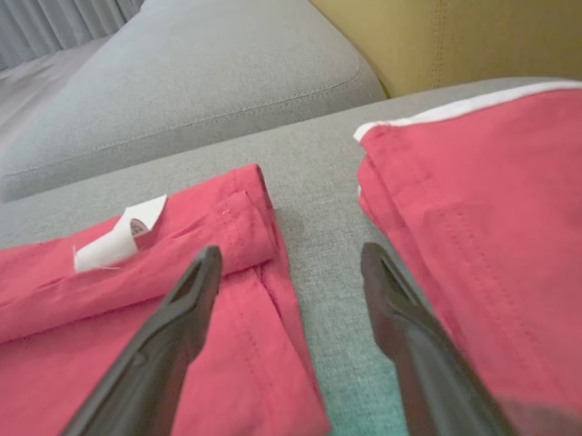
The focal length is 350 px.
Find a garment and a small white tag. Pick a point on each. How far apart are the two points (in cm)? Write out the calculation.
Garment: at (549, 188), depth ≈ 11.1 cm
Small white tag: at (113, 248), depth ≈ 14.7 cm
Offset across the image ≈ 16.1 cm
Depth offset = 14.7 - 11.1 = 3.6 cm
Total distance = √(offset across the image² + depth offset²) = √(16.1² + 3.6²) = 16.5 cm
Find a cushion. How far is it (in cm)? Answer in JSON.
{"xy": [306, 153], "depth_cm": 23.8}
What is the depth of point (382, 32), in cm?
44.9
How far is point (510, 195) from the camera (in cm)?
11.4
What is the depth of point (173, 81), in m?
0.466
